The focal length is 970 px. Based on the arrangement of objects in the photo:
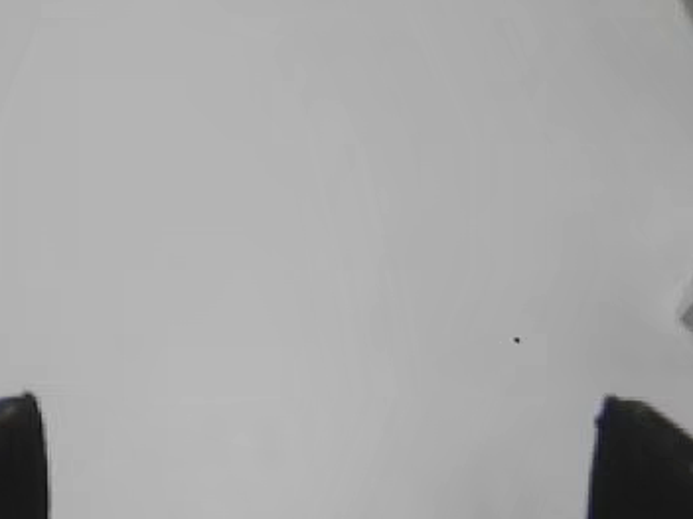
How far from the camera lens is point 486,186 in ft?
1.34

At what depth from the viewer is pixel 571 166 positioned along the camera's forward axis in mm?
411

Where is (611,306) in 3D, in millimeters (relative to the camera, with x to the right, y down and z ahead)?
(102, 18, 383)

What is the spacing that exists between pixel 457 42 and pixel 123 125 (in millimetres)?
156

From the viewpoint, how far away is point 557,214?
0.40 meters

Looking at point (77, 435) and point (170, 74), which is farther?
point (170, 74)

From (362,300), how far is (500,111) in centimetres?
11.0

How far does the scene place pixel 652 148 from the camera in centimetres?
41.5

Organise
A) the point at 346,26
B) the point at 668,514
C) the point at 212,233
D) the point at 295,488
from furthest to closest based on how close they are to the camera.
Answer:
the point at 346,26 → the point at 212,233 → the point at 295,488 → the point at 668,514

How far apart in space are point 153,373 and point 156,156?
99 mm

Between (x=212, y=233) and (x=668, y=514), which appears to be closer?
(x=668, y=514)

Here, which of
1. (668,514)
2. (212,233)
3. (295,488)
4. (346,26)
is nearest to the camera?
(668,514)

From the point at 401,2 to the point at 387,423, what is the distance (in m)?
0.20

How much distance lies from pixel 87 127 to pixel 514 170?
0.19 metres

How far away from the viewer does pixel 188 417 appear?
360 mm

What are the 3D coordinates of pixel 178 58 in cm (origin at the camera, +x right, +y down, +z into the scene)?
(-7.7, -9.2, 43.7)

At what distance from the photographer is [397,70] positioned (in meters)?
0.43

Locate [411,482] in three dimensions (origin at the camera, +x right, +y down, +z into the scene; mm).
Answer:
(23, 79, 351)

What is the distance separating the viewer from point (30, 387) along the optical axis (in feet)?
1.19

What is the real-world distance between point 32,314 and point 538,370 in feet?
0.64

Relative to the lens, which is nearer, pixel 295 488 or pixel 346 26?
pixel 295 488

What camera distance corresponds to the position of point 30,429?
11.1 centimetres

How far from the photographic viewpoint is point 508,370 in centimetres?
37.1
